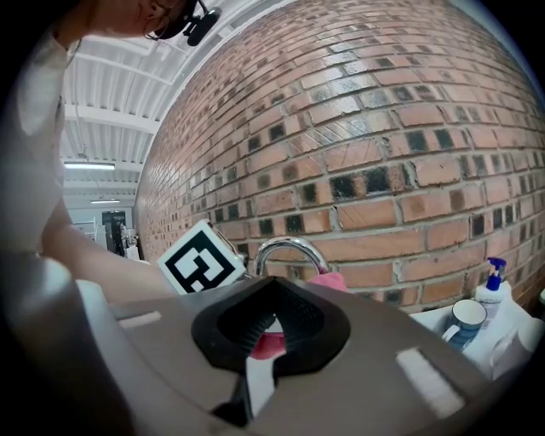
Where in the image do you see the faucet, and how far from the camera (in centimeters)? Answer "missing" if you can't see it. (288,243), 21 cm
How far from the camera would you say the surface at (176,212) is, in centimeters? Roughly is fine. 66
